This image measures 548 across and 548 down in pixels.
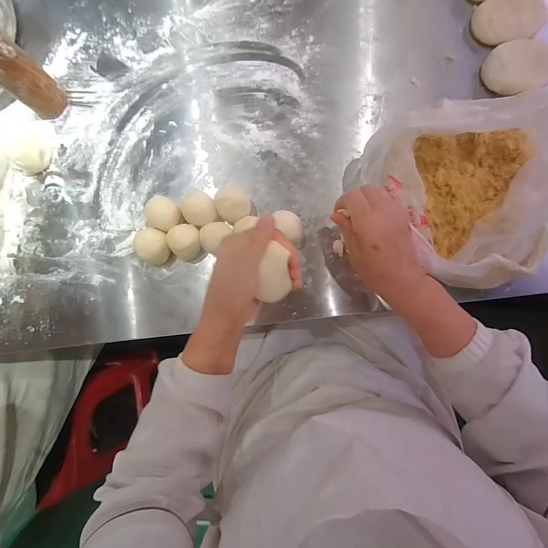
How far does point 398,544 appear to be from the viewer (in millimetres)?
192

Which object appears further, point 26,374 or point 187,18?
point 26,374

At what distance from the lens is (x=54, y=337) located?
45.9 centimetres

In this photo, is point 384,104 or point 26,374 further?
point 26,374

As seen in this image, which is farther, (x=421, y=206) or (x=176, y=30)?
(x=176, y=30)

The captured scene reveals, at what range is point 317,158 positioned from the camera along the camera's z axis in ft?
1.470

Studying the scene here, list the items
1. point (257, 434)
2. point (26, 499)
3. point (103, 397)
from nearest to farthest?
point (257, 434) < point (26, 499) < point (103, 397)

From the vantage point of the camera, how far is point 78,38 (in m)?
0.488

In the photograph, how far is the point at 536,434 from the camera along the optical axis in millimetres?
261

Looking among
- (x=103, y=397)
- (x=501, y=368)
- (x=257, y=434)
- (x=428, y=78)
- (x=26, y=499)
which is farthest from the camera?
(x=103, y=397)

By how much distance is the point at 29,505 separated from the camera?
25.05 inches

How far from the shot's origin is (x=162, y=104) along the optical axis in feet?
1.538

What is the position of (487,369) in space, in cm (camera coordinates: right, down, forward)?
(21.4, 9.6, 27.8)

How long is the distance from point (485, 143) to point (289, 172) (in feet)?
0.961

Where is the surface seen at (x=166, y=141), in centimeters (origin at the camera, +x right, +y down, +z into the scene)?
(-18.0, -22.2, 46.5)

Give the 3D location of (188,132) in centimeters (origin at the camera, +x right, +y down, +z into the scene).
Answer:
(-14.3, -23.6, 46.3)

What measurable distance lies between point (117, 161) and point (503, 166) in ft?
1.973

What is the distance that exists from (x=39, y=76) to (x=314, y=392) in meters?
0.625

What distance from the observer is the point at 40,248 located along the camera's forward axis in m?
0.472

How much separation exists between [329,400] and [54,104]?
62.9 centimetres

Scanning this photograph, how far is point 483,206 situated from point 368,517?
16.02 inches

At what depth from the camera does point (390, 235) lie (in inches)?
11.70

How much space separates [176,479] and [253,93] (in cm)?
54.8
